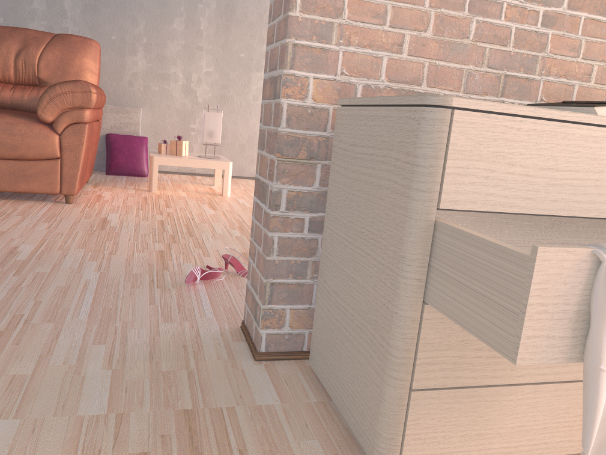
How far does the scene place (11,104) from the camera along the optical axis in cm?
319

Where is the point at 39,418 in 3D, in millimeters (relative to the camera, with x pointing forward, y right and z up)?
(939, -464, -337)

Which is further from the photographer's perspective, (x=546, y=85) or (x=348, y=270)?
(x=546, y=85)

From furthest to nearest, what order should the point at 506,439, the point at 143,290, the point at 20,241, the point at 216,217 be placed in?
the point at 216,217
the point at 20,241
the point at 143,290
the point at 506,439

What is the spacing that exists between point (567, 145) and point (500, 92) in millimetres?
507

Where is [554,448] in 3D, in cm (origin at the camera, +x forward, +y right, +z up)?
(95, 45, -39)

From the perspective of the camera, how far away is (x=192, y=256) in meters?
2.09

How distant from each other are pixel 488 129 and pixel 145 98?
4139 mm

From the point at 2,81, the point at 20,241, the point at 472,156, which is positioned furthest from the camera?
the point at 2,81

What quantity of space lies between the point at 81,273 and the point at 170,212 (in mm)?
1207

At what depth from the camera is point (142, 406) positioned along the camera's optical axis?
3.31 ft

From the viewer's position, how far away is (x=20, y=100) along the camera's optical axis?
320cm

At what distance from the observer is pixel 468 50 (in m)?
1.23

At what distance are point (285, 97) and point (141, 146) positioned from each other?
3410mm

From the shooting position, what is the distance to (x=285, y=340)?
126 centimetres

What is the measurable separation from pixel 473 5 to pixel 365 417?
93cm

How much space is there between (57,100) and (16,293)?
1535 millimetres

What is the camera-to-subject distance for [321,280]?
3.80 ft

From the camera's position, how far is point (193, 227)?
8.55 feet

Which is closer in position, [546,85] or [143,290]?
[546,85]

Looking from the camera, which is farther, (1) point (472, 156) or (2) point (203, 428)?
(2) point (203, 428)

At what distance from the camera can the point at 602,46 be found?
4.36 feet

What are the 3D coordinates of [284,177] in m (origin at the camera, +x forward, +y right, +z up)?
(1.17, -0.04, 0.11)
